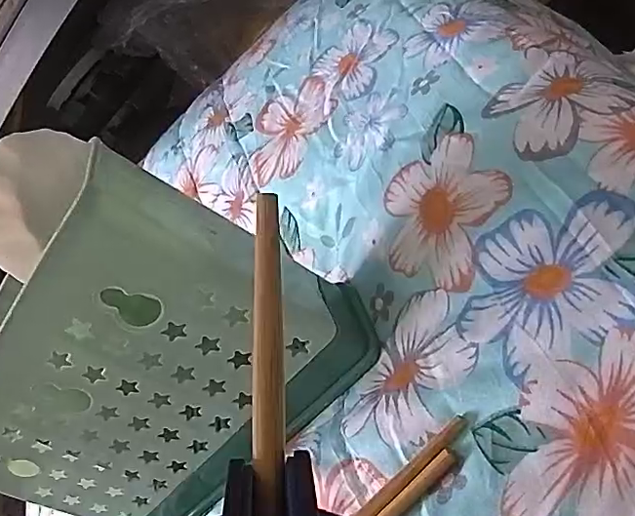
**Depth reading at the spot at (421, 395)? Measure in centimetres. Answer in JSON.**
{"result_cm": 22.3}

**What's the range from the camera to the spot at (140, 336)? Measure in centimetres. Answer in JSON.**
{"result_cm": 22.8}

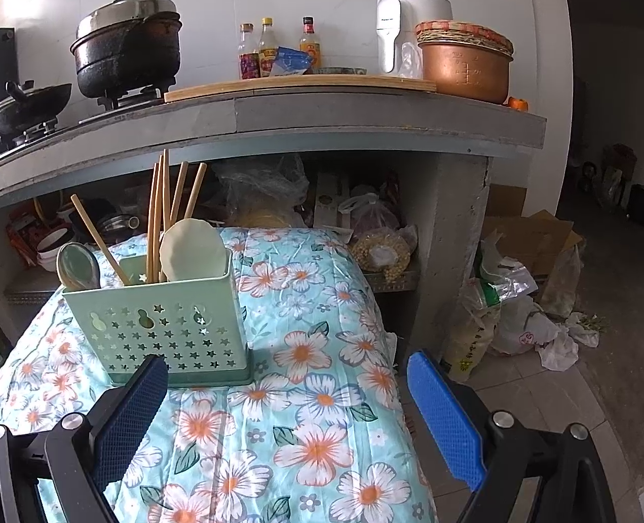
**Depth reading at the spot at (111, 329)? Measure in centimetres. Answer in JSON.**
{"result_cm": 26.2}

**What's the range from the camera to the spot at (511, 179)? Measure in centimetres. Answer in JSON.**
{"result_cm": 116.3}

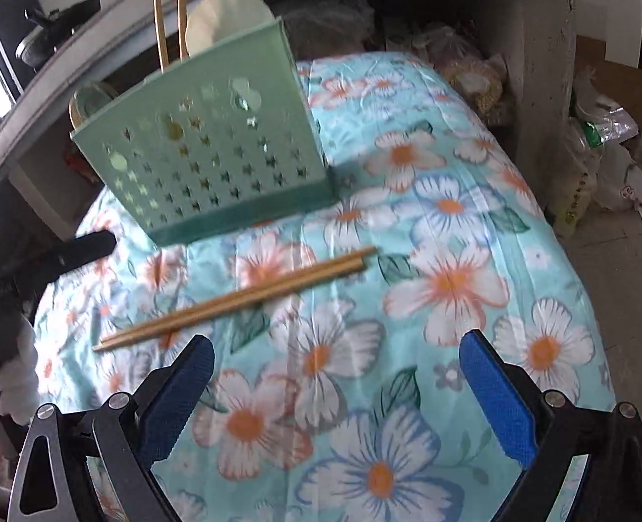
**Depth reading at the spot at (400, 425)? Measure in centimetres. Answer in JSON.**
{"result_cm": 12.8}

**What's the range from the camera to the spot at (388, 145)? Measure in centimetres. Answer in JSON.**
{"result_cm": 24.2}

